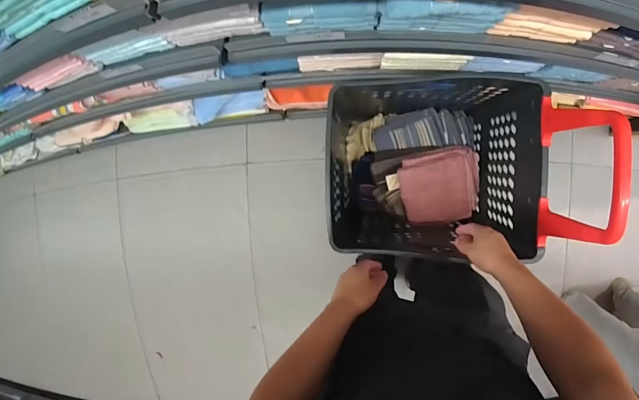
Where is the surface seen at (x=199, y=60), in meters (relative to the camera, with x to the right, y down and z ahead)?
(-0.248, -0.269, 0.697)

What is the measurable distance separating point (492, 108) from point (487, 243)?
546 mm

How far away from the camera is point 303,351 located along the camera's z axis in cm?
46.6

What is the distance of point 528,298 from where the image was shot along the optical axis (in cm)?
44.0

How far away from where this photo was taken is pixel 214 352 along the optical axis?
1.615 m

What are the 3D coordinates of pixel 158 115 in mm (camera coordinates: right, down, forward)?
(-572, -298, 1238)

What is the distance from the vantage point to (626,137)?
44.9cm

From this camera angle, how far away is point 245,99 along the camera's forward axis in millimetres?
1183

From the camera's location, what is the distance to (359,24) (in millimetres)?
609

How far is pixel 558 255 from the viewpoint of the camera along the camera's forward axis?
4.503ft

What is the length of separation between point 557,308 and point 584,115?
362 millimetres

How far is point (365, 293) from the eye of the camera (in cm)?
59.0

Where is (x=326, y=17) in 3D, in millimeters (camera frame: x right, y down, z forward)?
(-9, -292, 582)

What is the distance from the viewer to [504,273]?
1.632 feet

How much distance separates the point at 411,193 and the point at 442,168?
110mm

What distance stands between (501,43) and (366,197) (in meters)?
0.626
